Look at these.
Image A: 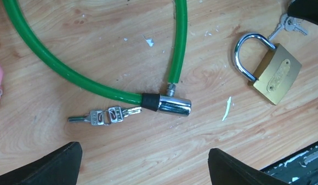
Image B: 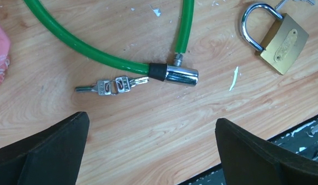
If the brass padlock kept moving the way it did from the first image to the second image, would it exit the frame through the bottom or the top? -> the top
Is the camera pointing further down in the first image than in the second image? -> no
